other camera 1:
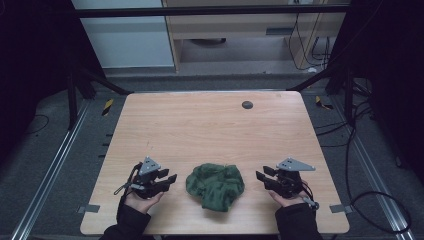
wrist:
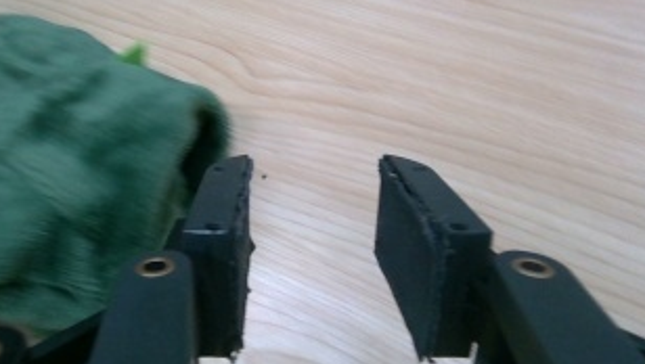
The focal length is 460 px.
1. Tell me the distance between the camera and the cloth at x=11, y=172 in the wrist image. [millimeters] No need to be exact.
137
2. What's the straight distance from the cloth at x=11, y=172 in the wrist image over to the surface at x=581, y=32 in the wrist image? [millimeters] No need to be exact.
257
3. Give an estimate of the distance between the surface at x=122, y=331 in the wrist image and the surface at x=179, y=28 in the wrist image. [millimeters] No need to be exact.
253
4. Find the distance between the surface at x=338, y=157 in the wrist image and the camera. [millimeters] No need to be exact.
199
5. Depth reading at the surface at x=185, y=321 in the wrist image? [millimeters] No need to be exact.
56
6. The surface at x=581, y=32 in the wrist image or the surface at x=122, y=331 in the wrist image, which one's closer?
surface at x=122, y=331 in the wrist image
